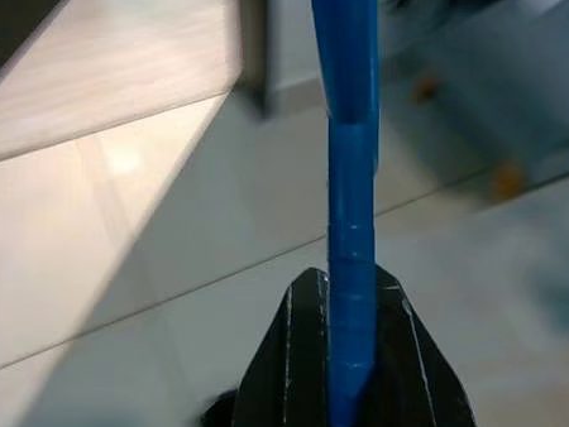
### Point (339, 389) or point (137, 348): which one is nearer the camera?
Point (339, 389)

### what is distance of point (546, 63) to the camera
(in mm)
840 mm

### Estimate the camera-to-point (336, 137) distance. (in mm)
72 mm

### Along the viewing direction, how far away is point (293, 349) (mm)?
77 mm

